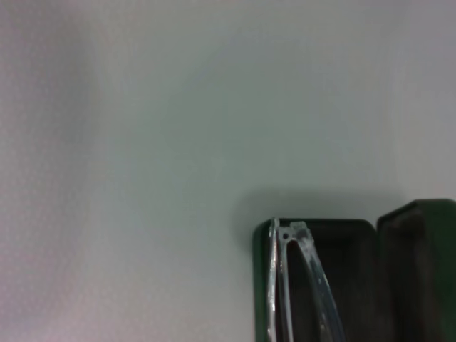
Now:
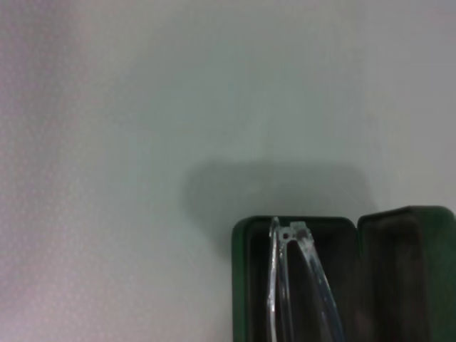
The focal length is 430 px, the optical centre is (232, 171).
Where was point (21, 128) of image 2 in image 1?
[48, 153]
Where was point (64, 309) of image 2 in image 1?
[89, 316]
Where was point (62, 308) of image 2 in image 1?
[87, 314]
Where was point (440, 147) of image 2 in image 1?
out of view
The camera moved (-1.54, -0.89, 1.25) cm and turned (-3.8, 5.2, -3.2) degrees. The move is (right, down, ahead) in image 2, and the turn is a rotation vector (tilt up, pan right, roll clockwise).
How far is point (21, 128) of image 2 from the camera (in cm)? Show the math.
Same point in image 1: (48, 153)
Lens distortion: small
Without the rotation = (48, 153) rotated by (3.8, -5.2, 3.2) degrees = (1, 111)
Shift in x = 1 - 21 = -20 px
Pixels from centre = 1 - 232 = -231 px
Depth = (focal length * move right - pixels from centre * move ahead) / shift = (430 * (-1.54) - (-231) * 1.25) / (-20) = (-662.2 - (-288.75)) / (-20) = -373.45 / (-20) = 18.7 cm
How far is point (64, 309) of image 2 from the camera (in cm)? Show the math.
Same point in image 1: (89, 316)
Lens distortion: small
Without the rotation = (89, 316) rotated by (3.8, -5.2, 3.2) degrees = (40, 280)
Shift in y = 280 - 309 = -29 px
Pixels from centre = 280 - 171 = 109 px
Depth = (focal length * move down - pixels from centre * move ahead) / shift = (430 * (-0.89) - 109 * 1.25) / (-29) = (-382.7 - 136.25) / (-29) = -518.95 / (-29) = 17.9 cm
